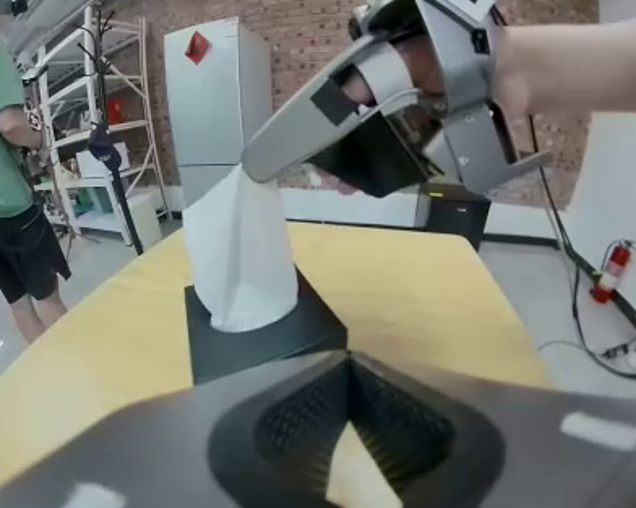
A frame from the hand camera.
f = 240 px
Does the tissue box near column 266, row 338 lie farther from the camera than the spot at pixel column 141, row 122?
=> No.
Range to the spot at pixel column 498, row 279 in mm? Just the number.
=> 1391
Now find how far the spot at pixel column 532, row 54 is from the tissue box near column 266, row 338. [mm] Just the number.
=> 249
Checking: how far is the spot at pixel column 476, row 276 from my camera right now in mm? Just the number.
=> 338
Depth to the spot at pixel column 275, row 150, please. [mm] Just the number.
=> 122
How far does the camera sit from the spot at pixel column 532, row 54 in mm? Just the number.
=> 79
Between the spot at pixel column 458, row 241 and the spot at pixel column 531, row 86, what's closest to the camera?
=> spot at pixel column 531, row 86
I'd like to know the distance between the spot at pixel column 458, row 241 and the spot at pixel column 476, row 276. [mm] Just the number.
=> 122
